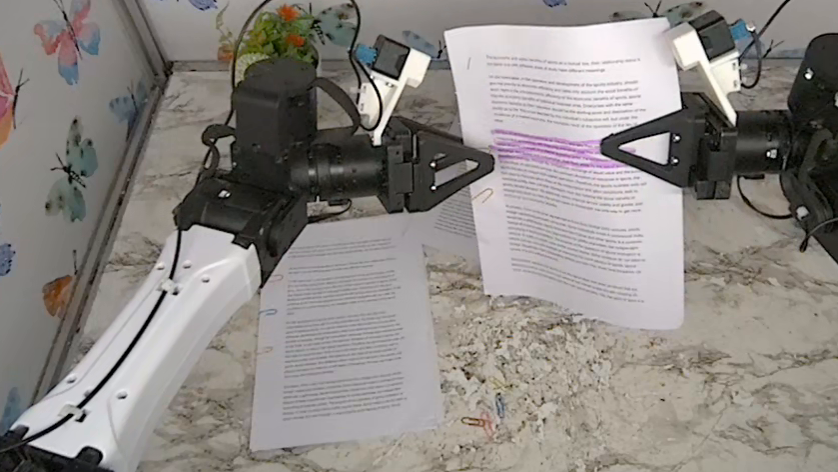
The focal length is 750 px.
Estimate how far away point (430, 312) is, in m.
0.96
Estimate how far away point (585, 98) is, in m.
0.65
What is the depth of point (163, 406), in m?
0.48
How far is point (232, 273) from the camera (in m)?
0.53
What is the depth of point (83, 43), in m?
1.07
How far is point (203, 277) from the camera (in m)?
0.52
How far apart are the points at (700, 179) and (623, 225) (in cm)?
9.3
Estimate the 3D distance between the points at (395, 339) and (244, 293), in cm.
41.4
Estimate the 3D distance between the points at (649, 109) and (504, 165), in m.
0.15
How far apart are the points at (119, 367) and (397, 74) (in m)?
0.31
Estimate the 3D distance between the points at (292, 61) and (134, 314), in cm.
23.3
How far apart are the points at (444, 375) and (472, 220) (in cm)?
24.9
